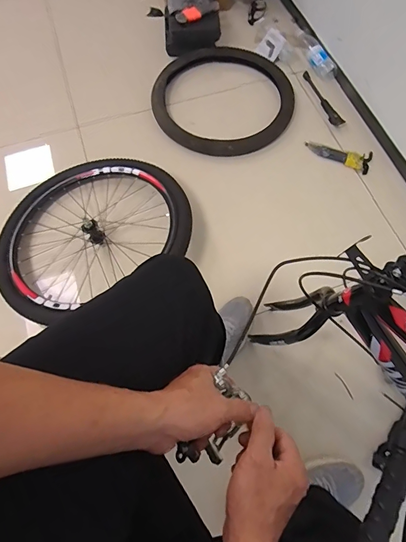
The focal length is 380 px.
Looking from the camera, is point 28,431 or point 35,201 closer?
point 28,431

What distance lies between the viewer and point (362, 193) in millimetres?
1126

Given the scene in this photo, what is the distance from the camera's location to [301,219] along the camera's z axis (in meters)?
1.188

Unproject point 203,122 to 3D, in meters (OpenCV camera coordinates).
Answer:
(0.000, -0.487, 1.214)

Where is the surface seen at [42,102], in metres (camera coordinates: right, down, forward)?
(-0.826, -0.870, 1.930)

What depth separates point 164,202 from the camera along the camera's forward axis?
106.5 cm

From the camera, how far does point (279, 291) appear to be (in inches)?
38.64

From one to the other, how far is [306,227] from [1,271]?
869 mm

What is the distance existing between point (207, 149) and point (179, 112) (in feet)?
0.555

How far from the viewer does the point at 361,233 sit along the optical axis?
3.636ft

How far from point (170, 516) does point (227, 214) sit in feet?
3.065

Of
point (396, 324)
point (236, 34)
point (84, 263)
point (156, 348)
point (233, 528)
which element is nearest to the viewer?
point (233, 528)

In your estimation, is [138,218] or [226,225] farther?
[226,225]

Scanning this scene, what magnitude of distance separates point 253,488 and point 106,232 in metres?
0.815

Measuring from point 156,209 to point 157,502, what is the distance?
75.8cm

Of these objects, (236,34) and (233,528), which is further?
(236,34)

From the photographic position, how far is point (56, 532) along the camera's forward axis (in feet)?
1.209

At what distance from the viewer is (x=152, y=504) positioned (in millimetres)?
432

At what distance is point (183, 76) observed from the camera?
4.240 feet

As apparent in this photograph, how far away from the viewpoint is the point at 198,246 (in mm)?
1036

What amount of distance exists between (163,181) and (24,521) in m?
0.865

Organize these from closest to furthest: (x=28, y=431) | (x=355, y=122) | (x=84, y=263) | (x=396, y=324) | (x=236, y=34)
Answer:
(x=28, y=431), (x=396, y=324), (x=84, y=263), (x=355, y=122), (x=236, y=34)

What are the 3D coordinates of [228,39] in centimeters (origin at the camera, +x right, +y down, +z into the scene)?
(10.0, -91.4, 143.7)
